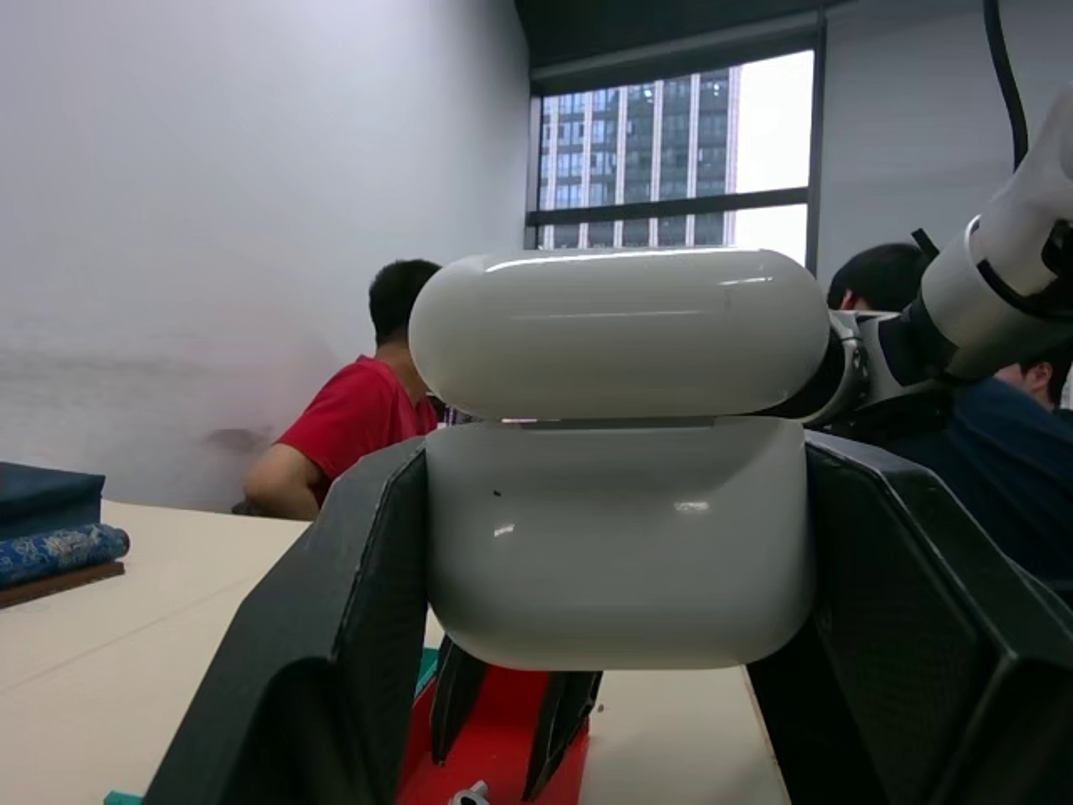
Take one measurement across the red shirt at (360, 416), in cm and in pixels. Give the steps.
Actual span ≈ 18.7 cm
Opposite edges: (302, 454), (403, 389)
Apparent span = √((403 - 302)² + (454 - 389)²) = 120 px
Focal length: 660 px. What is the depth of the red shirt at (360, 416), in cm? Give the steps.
Distance = focal length · actual span / apparent span = 660 · 18.7 / 120 = 102.8 cm
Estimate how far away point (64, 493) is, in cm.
65.1
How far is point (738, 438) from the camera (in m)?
0.08
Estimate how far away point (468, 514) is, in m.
0.09
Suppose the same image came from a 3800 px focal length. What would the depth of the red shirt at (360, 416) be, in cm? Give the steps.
Distance = focal length · actual span / apparent span = 3800 · 18.7 / 120 = 592.2 cm
